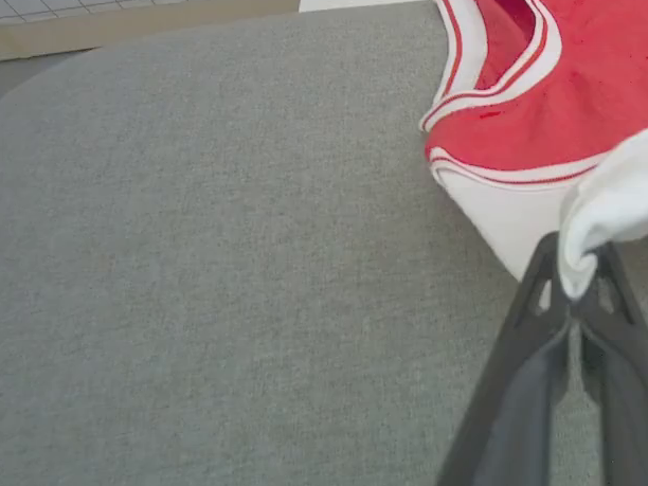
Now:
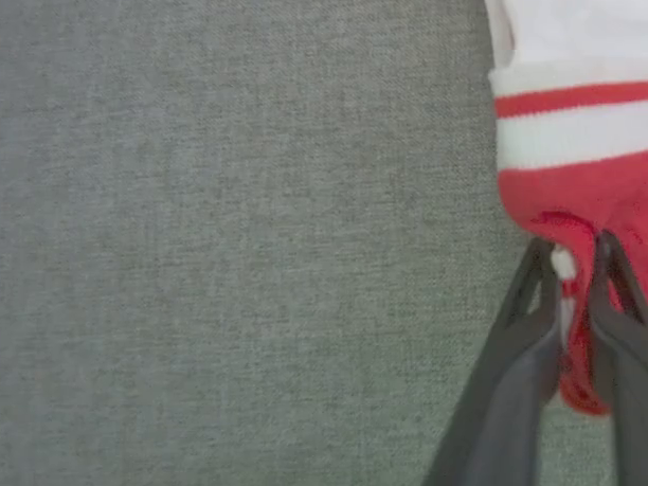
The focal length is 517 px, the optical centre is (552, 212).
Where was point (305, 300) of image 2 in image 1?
out of view
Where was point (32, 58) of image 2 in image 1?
[164, 418]
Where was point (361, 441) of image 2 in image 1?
out of view
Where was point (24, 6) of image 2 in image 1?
[155, 372]
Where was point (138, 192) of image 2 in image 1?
out of view
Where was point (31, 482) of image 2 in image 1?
out of view
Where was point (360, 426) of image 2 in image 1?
out of view
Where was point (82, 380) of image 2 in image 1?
out of view
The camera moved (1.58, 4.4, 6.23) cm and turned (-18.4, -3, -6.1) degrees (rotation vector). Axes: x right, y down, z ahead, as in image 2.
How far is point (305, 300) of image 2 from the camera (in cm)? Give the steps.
Match in image 1: out of view, so can't triangulate
Depth ≈ 13.3 cm
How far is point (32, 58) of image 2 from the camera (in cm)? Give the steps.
Match in image 1: (164, 418)
Lens distortion: too large to triangulate
Depth ≈ 14.8 cm
